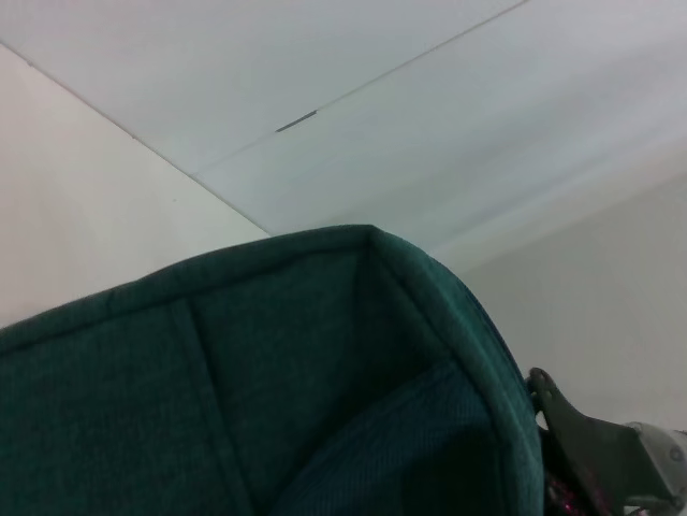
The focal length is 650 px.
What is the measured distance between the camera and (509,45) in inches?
25.75

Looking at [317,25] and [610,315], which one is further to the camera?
[610,315]

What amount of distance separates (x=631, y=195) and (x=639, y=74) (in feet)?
2.380

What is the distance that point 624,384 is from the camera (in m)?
1.500

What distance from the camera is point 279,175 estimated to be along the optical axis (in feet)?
2.398

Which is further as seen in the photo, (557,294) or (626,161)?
(557,294)

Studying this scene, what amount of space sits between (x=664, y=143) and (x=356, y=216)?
640 mm

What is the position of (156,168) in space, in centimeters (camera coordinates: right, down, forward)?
(-16.0, -8.2, 58.1)

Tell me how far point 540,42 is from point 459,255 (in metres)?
0.766

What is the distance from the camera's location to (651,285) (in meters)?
1.508

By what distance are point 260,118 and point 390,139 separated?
19.3 cm

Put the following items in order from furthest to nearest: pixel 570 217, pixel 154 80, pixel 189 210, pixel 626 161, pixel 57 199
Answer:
pixel 570 217, pixel 626 161, pixel 189 210, pixel 154 80, pixel 57 199

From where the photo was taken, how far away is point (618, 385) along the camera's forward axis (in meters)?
1.501

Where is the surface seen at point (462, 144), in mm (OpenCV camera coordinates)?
(161, -149, 842)

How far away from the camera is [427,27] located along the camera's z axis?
57.1 cm

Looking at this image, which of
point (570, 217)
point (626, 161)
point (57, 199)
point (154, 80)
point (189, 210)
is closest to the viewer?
point (57, 199)

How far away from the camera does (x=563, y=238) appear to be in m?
1.546

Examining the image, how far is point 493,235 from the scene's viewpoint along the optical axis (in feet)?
4.485

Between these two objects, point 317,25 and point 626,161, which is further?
point 626,161

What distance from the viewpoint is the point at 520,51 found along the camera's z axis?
67.1cm

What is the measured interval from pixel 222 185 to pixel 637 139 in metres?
0.755

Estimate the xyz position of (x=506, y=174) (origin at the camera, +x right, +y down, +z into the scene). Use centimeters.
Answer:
(26.3, -13.4, 102.0)

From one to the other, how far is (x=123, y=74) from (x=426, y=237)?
76.9cm
